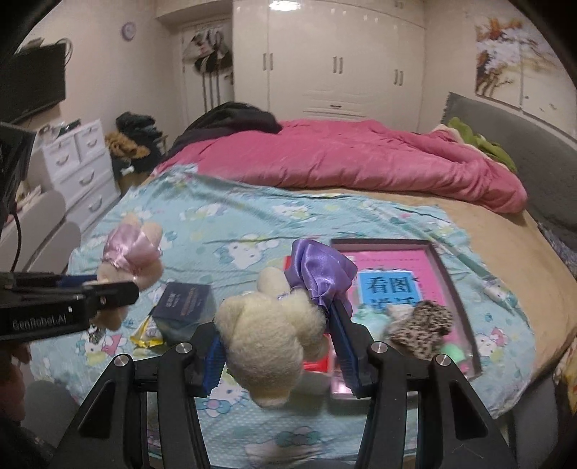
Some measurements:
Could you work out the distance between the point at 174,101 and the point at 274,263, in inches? roughly 131.4 inches
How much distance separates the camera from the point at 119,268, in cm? roughly 13.8 centimeters
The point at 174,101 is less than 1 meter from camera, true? no
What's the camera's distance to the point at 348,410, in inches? roughly 8.6 inches
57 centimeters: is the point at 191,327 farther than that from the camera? no
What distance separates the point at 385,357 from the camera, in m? roughly 0.067 meters
